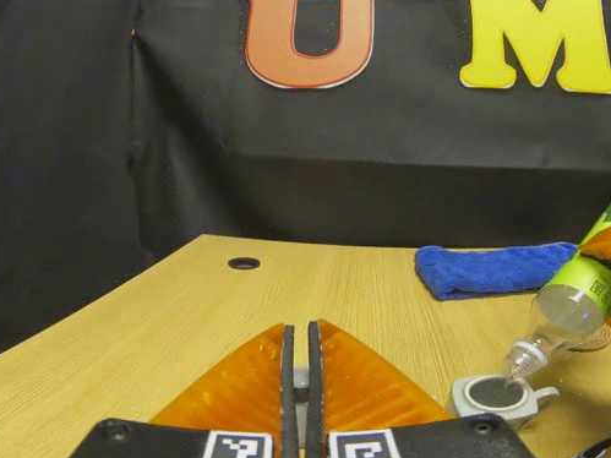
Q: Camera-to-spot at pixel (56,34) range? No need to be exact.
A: About 62 cm from the camera.
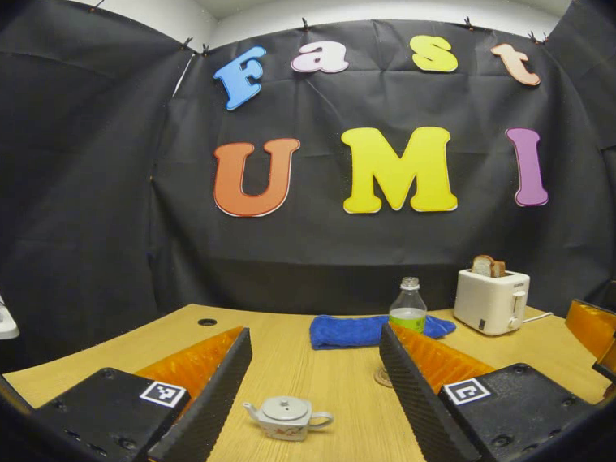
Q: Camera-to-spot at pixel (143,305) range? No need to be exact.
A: About 82 cm from the camera.
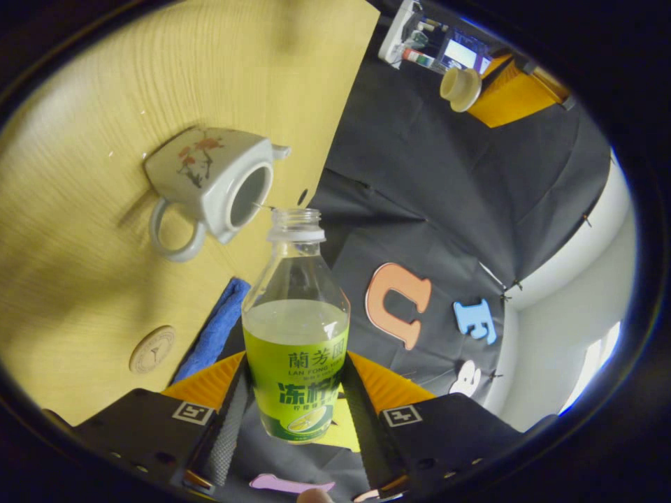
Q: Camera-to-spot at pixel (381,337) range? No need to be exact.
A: About 71 cm from the camera.
